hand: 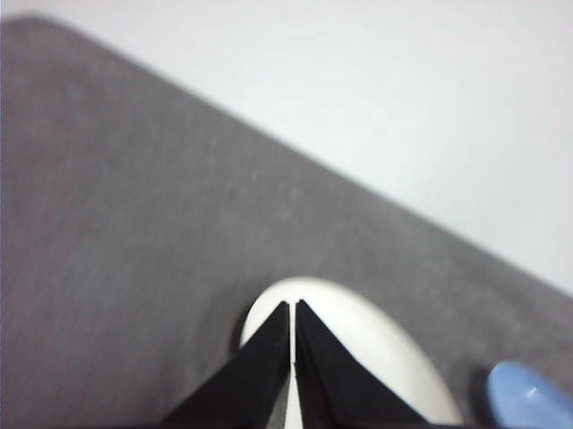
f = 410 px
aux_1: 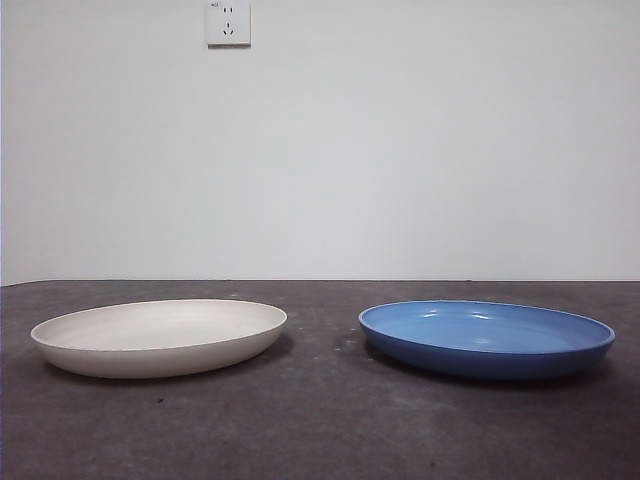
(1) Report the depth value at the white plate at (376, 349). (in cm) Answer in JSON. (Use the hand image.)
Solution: {"value_cm": 38.6}
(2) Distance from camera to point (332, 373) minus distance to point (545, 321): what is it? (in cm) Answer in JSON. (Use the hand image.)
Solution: {"value_cm": -64.2}
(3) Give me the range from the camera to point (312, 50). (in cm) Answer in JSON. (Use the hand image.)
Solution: {"value_cm": 66.9}
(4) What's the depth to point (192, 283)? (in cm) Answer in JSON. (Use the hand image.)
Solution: {"value_cm": 33.0}
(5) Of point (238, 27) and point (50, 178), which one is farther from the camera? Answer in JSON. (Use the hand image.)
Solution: {"value": "point (238, 27)"}
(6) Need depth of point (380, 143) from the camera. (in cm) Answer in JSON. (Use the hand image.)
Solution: {"value_cm": 76.2}
